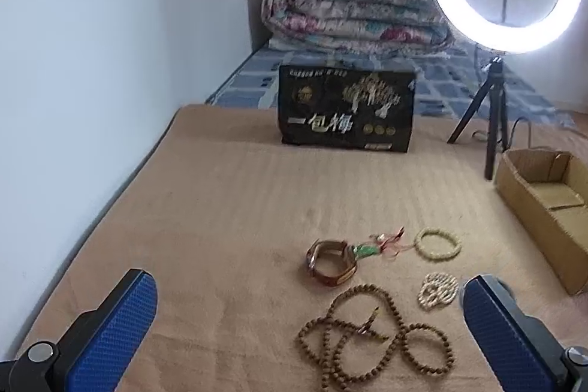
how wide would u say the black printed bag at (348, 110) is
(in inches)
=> ~5.5 inches.
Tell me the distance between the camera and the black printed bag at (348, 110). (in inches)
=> ~24.7 inches.
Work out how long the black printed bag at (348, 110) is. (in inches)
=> ~9.2 inches.
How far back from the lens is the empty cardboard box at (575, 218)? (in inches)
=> ~18.3 inches.
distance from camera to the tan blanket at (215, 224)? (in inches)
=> ~18.7 inches.
